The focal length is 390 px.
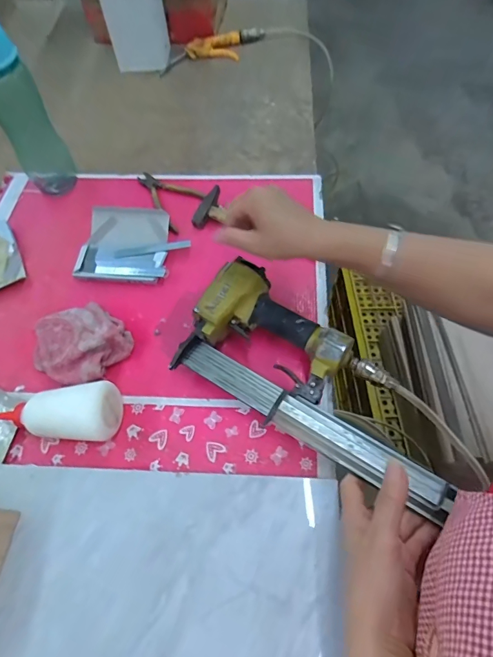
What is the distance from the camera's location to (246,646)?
0.341 metres

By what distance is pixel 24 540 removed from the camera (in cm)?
39.3

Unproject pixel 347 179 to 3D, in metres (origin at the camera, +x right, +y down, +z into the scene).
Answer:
(0.416, -0.612, 1.600)

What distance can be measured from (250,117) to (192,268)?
0.393 meters

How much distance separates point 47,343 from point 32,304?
3.97 inches

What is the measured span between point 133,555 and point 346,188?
1553 mm

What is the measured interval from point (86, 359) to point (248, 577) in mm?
306

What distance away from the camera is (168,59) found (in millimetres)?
895

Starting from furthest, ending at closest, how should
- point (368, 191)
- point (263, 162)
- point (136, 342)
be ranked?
1. point (368, 191)
2. point (263, 162)
3. point (136, 342)

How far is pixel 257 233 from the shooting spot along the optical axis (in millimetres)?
423

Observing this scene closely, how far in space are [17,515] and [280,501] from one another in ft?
0.890

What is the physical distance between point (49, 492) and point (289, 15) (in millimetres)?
1379

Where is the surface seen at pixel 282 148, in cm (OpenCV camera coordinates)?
(6.7, -33.9, 73.1)

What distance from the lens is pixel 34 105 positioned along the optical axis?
22.75 inches

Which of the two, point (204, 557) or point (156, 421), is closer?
point (204, 557)

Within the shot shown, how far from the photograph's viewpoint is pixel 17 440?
18.28 inches

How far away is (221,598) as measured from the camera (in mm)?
361

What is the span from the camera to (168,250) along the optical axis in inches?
23.09

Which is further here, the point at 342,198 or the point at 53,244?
the point at 342,198

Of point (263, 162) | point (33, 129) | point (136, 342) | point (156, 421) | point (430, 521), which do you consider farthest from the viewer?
point (263, 162)

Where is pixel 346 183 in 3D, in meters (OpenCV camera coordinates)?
(0.414, -0.598, 1.604)

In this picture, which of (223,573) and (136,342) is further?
(136,342)

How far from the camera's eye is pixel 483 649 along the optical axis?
19.6 cm
